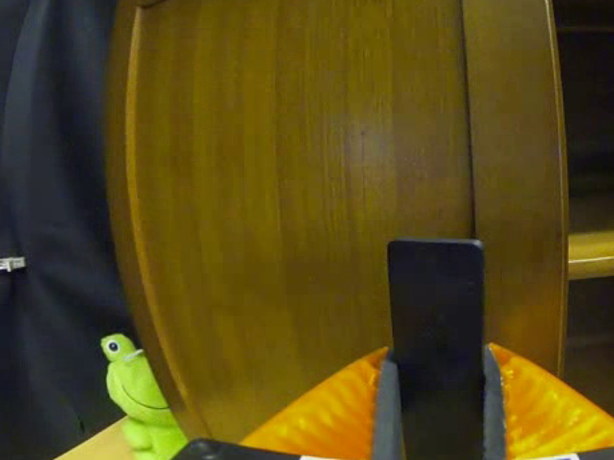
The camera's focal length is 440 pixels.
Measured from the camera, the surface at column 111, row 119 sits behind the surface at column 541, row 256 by 12.1 centimeters.
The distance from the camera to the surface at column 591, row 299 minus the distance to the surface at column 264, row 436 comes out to 42.3 centimeters.
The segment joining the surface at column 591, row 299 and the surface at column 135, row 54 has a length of 65.2 centimeters.
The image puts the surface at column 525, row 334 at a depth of 16.2 centimeters.
